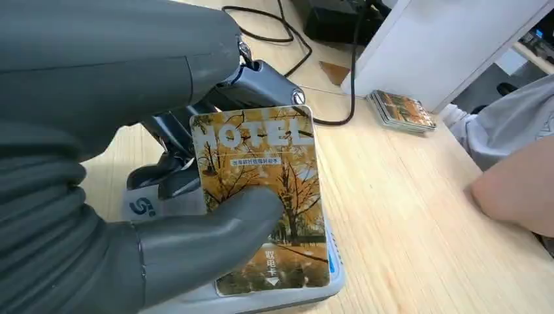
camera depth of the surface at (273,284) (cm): 12.9
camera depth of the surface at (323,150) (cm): 25.7
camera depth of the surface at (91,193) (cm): 16.2
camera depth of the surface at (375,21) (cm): 41.2
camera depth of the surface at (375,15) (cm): 41.4
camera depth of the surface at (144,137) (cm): 20.1
